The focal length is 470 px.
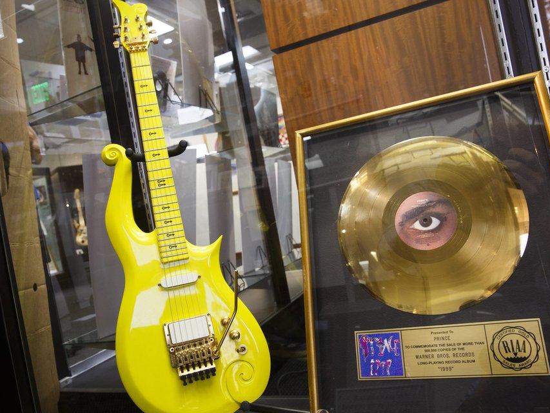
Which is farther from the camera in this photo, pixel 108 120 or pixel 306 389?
pixel 108 120

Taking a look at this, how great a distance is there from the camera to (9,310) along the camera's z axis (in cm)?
122

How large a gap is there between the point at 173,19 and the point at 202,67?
0.53 feet

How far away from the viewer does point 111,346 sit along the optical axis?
1326 mm

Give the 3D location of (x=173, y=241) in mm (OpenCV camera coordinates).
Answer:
(-204, 70, 954)

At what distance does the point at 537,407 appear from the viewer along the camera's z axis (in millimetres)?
688

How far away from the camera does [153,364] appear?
911mm

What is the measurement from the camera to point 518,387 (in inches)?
27.7

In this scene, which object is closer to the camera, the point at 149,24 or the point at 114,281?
the point at 149,24

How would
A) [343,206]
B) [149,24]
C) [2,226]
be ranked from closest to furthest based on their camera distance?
[343,206] → [149,24] → [2,226]

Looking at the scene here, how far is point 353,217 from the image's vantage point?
0.87m

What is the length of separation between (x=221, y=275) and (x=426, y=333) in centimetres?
42

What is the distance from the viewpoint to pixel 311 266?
870 mm

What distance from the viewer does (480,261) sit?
2.50ft

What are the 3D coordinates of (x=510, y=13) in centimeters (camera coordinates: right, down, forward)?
(43, -35, 85)

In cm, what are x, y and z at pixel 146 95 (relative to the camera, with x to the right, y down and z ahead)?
(-27, -23, 99)

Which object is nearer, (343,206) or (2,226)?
(343,206)

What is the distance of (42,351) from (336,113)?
1024 mm

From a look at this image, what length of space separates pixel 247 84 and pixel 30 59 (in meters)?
0.71

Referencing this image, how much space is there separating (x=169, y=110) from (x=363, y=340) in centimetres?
87

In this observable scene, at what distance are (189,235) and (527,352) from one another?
81cm

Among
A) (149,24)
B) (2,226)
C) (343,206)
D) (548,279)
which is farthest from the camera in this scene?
(2,226)

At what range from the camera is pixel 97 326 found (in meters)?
1.40
